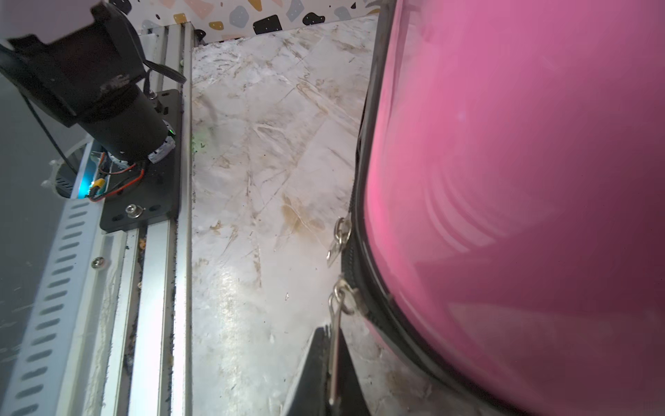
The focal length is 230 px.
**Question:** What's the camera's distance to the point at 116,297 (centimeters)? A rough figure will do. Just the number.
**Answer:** 21

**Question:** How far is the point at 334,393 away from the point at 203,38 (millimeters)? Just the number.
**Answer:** 611

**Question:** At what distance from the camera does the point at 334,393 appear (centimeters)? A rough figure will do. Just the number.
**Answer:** 6

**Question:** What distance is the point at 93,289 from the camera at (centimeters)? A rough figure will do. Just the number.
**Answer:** 21

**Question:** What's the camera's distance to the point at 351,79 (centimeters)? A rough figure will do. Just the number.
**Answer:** 35

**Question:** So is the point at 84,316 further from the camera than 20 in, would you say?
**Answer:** No

